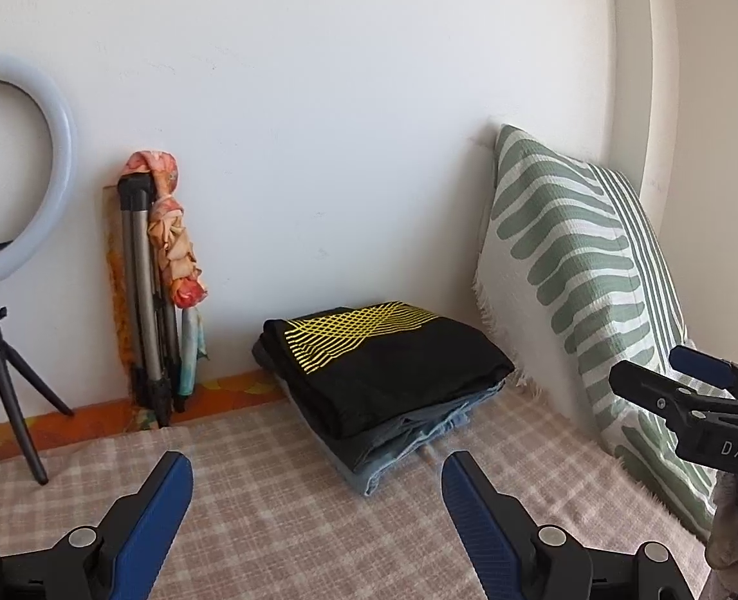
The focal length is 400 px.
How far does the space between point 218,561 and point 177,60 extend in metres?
0.522

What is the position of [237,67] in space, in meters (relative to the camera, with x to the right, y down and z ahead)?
(-0.144, -0.283, 0.395)

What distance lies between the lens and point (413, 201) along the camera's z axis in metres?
0.619

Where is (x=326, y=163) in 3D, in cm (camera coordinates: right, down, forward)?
(-5.3, -18.5, 51.2)

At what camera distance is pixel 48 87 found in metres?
0.258

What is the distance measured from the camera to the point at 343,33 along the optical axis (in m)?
0.445

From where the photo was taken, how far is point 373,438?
1.241ft

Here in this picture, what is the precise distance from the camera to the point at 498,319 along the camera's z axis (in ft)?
2.127

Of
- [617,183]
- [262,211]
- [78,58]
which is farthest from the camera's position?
[617,183]

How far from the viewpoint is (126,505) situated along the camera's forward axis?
70mm

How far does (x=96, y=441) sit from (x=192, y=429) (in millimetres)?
124

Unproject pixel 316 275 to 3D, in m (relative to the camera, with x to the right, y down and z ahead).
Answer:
(-0.075, -0.036, 0.573)

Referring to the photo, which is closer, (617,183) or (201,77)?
(201,77)

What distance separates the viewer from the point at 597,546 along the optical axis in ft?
1.086

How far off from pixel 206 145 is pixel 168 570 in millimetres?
453

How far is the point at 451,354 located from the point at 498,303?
21.1cm

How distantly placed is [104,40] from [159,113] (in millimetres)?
120

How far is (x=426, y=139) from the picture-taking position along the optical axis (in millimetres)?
585

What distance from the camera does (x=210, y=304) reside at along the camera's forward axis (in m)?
0.495

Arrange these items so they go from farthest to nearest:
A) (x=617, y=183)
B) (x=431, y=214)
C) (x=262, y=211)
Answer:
(x=617, y=183) → (x=431, y=214) → (x=262, y=211)

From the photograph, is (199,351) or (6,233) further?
(199,351)

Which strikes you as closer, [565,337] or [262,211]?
[262,211]

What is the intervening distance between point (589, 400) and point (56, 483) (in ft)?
2.411
